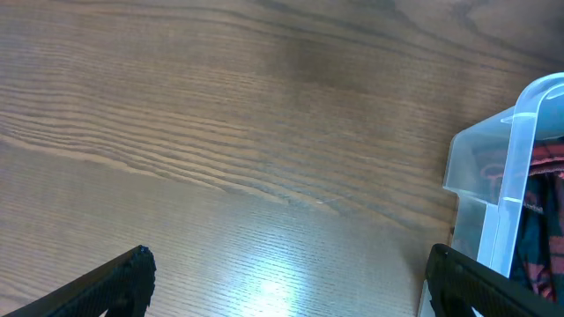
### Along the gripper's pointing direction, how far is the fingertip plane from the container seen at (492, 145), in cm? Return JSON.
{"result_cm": 14.7}

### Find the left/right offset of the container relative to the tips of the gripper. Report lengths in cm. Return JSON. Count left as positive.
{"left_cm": -17.5}

